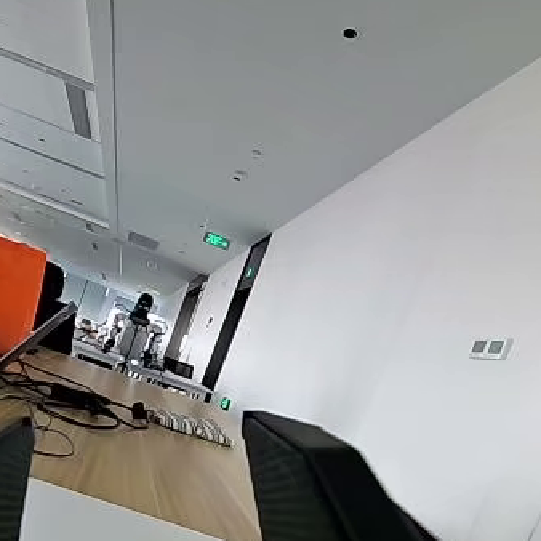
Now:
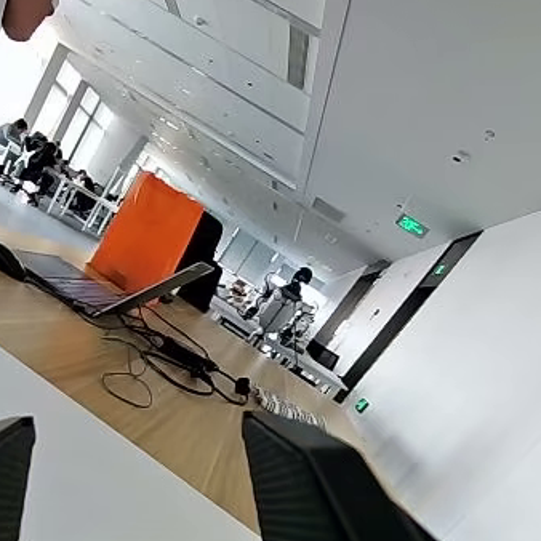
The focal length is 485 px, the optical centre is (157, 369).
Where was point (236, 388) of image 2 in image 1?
[133, 414]
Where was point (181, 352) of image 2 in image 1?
[75, 394]
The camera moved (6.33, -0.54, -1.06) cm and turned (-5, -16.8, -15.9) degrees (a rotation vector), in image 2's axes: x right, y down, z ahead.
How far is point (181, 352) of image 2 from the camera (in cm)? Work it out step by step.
Same point in image 1: (75, 394)
Lens distortion: small
With the camera's turn undone = (75, 394) rotated by (5, 16.8, 15.9) degrees = (219, 348)
Shift in x = 219 - 181 = 38 px
Pixels from centre = 219 - 157 = 62 px
Depth = (focal length × move right - pixels from centre × move ahead) / shift = (485 × 6.33 - 62 × (-1.06)) / 38 = (3070.05 - (-65.72)) / 38 = 3135.77 / 38 = 82.5 cm
